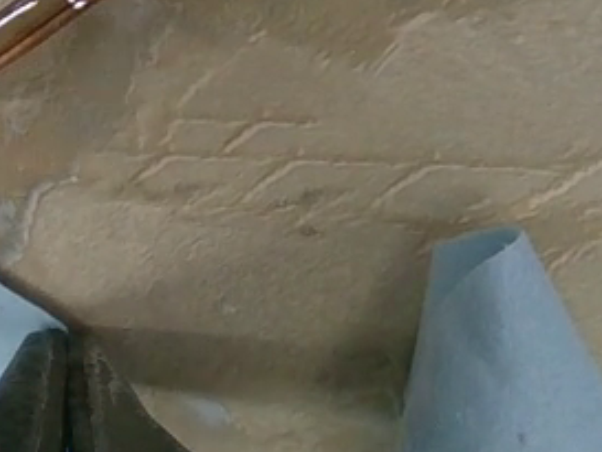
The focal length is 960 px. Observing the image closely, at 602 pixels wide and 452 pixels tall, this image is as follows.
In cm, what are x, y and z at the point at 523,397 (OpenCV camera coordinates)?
(2.4, 1.9, 11.5)

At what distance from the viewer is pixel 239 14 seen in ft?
0.381

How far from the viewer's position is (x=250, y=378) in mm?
148

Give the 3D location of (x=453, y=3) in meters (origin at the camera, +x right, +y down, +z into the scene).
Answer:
(0.016, -0.025, 0.115)

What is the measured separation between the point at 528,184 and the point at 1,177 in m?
0.069

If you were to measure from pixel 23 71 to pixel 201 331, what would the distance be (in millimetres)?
47

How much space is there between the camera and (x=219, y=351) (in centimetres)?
14.6

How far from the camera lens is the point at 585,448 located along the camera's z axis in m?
0.116

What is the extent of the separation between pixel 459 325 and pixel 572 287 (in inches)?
0.98

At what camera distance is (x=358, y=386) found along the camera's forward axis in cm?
14.8

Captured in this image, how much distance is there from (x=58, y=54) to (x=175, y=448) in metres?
0.054

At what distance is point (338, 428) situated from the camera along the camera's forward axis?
0.153 meters

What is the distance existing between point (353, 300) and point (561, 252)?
27 millimetres

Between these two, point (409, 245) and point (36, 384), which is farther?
point (409, 245)

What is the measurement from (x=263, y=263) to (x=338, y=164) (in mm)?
19

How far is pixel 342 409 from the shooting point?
0.494ft

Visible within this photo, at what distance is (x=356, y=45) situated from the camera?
0.387ft

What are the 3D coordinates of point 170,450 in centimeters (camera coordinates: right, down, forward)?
(-1.3, 2.2, 9.4)

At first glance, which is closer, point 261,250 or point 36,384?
point 36,384

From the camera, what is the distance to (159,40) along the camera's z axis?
118mm
